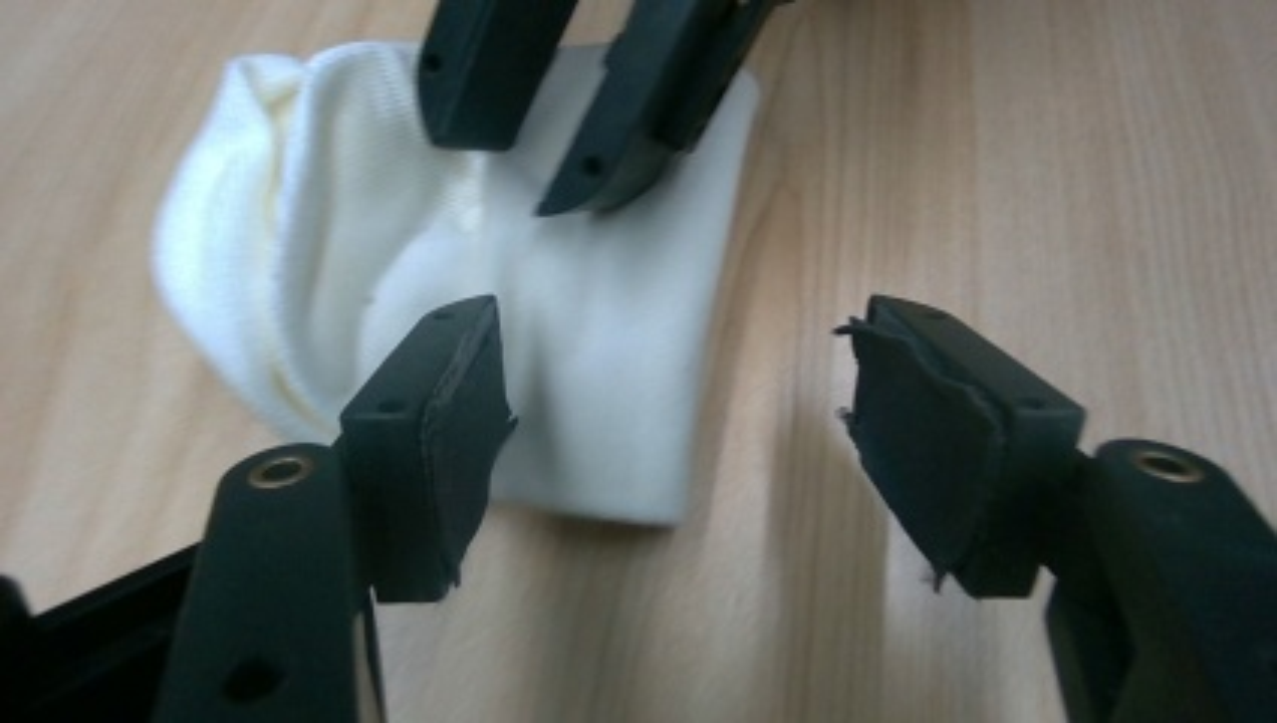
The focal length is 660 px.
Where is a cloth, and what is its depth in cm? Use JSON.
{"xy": [335, 227], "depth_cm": 9.5}
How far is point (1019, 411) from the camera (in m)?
0.06
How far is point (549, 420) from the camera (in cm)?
9.5
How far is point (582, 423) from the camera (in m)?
0.09
